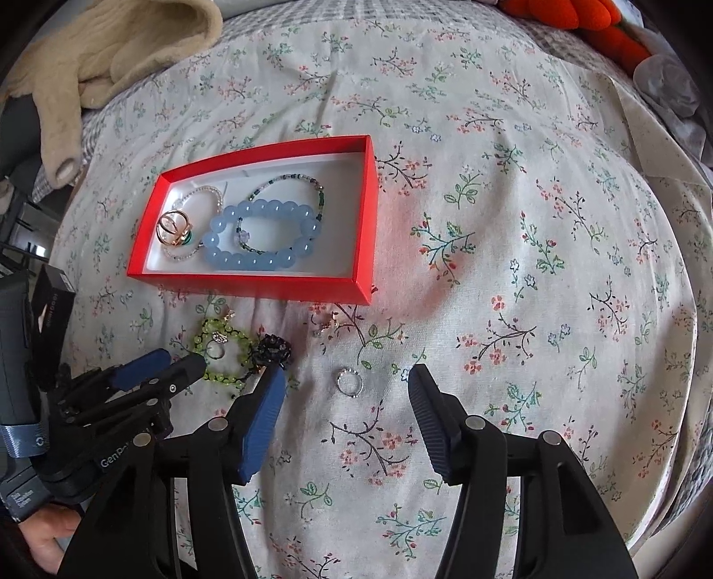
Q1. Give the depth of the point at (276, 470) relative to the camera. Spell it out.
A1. Sixteen centimetres

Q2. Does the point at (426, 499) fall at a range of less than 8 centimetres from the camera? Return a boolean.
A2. False

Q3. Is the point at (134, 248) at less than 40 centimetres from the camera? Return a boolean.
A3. True

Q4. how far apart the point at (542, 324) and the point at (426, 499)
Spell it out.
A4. Fourteen centimetres

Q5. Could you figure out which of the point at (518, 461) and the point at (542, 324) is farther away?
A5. The point at (542, 324)

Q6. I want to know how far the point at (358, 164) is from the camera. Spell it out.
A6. Fifteen centimetres

